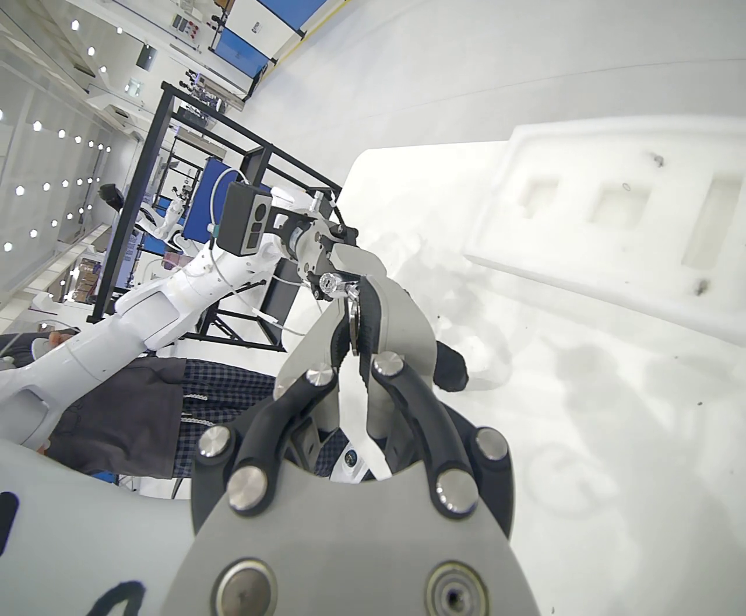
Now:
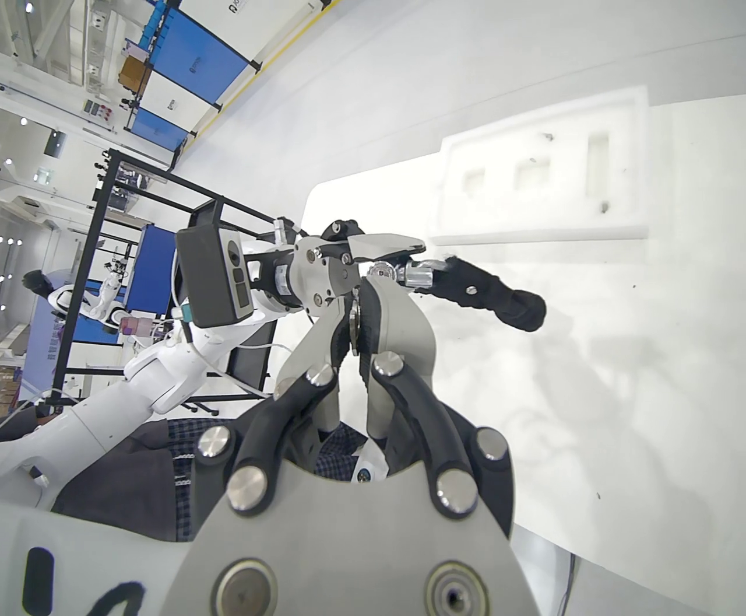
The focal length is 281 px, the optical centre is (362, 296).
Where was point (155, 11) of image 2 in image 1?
out of view
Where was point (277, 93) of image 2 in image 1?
[362, 25]
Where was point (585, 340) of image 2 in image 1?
[611, 443]
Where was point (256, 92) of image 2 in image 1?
[341, 21]
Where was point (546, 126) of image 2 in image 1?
[659, 144]
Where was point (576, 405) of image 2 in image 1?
[570, 510]
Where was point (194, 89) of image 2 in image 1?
[279, 13]
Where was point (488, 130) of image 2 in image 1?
[578, 128]
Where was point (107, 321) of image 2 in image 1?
[169, 241]
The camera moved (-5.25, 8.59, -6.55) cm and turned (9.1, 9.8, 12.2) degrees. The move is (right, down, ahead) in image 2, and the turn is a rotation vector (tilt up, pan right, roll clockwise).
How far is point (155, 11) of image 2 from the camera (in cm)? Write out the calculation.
In image 1: out of view, so can't triangulate
Estimated depth ≈ 267.9 cm
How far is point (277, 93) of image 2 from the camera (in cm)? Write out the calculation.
In image 1: (362, 25)
Lens distortion: too large to triangulate
Estimated depth ≈ 271.2 cm
